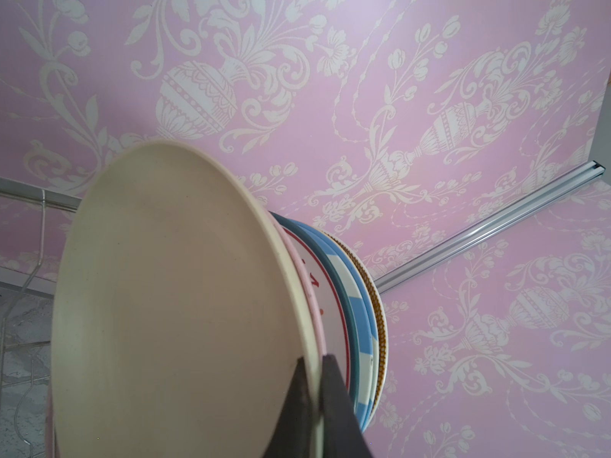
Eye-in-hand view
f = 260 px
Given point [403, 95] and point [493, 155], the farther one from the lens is point [493, 155].
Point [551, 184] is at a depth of 57.9cm.
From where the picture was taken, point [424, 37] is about 32.1cm away.
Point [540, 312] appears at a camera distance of 52.4cm.
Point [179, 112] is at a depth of 32.0cm.
